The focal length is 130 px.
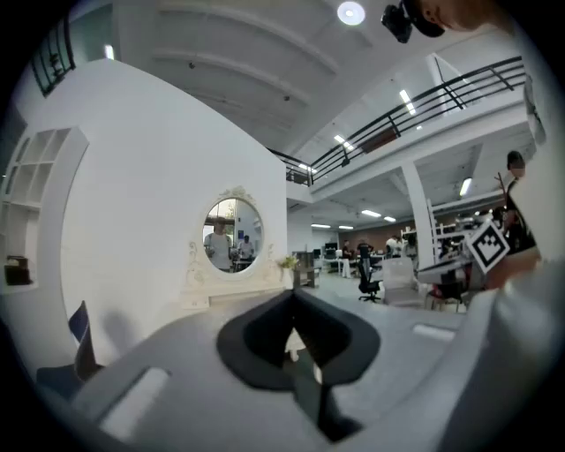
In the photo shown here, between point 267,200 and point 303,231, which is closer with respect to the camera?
point 267,200

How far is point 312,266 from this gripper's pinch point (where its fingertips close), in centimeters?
536.0

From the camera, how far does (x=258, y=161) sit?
134.6 centimetres

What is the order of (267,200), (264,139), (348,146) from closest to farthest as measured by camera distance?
(267,200) → (348,146) → (264,139)

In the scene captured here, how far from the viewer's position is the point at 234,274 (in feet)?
3.363

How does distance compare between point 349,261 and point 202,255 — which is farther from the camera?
point 349,261

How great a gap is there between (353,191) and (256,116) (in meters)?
3.662

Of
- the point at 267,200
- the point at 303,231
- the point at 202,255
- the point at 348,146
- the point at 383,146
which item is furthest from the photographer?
the point at 303,231

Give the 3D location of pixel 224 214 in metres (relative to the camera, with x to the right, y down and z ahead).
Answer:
(-0.558, -0.088, 1.129)

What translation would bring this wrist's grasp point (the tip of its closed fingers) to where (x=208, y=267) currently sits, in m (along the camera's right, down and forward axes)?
(-0.622, 0.293, 0.823)

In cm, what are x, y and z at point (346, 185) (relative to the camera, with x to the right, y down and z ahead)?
(140.6, -90.3, 294.2)

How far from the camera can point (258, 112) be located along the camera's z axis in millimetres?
3289

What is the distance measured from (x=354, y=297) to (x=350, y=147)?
164.22 inches

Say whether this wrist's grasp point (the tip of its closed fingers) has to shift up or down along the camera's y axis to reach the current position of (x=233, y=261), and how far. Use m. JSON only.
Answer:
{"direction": "down", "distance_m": 0.275}

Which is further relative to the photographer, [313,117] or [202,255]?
[313,117]

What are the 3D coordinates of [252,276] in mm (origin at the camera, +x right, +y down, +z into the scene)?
(-306, 465, 1104)

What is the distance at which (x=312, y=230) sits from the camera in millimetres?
5542

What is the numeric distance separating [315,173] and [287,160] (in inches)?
39.69

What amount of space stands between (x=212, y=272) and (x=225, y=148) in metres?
1.149

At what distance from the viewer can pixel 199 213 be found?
3.149 ft

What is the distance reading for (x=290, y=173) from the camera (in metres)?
3.998

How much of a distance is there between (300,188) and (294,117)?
224.0cm

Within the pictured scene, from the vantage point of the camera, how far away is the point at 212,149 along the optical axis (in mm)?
1077

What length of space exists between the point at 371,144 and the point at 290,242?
3870 millimetres

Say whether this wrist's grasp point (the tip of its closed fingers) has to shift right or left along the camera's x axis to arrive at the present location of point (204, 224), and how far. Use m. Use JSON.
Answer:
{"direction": "left", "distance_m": 0.682}

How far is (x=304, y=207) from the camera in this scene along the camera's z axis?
175.89 inches

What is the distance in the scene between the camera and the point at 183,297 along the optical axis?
2.296 ft
